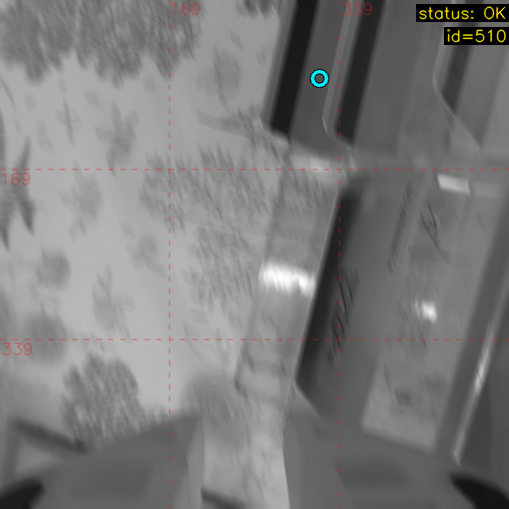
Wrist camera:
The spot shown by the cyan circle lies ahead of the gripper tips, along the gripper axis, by 4.4 in.
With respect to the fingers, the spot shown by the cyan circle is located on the right.
